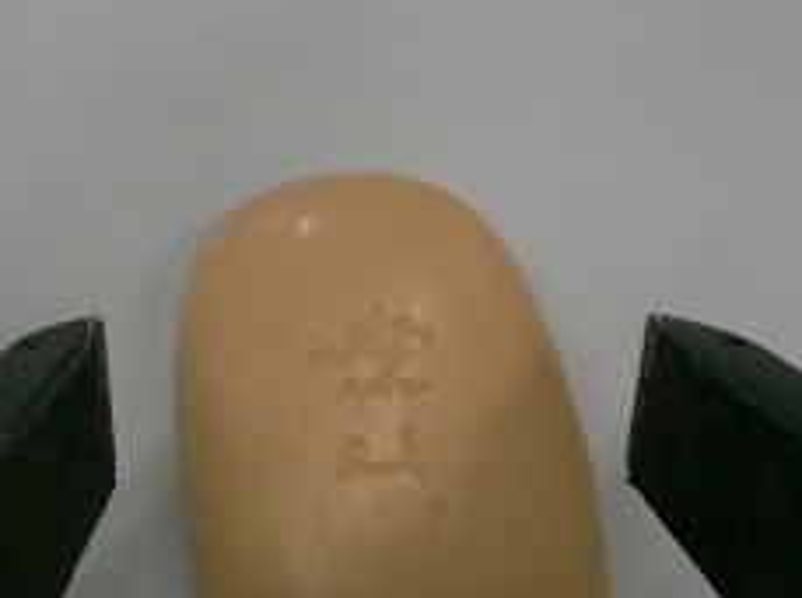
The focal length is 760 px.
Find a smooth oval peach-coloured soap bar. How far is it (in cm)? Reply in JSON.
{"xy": [390, 473], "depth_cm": 9.8}
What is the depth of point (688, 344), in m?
0.09
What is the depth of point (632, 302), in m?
0.14
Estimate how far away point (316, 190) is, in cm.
12.3
